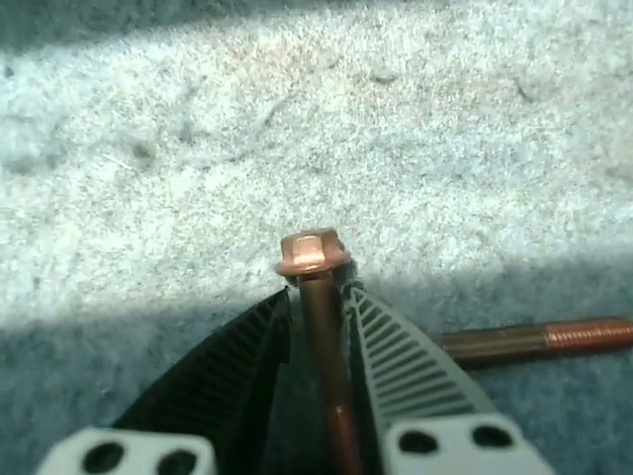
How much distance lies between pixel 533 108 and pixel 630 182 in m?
0.036

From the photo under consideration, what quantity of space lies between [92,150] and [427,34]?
0.102 metres

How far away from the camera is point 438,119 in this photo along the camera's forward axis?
131 millimetres

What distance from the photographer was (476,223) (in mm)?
130

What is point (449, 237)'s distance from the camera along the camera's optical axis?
0.427ft

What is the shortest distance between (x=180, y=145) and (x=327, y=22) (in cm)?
5.6

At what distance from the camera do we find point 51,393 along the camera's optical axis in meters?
0.126

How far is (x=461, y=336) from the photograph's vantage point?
12.2cm

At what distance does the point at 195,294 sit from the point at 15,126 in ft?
0.228

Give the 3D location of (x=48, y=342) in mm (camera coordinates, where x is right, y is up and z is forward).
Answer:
(-75, -30, 126)

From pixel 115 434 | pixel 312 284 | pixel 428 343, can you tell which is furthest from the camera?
pixel 312 284

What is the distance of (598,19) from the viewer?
0.435 ft

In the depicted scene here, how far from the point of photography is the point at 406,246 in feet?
0.426

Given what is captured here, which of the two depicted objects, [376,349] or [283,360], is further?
[283,360]

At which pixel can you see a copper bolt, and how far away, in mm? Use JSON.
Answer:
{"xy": [318, 337], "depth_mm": 118}

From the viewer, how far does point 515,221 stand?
13.1 centimetres

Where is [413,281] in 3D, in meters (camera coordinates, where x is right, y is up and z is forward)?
(0.028, -0.013, 0.130)

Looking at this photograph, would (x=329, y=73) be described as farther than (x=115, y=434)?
Yes
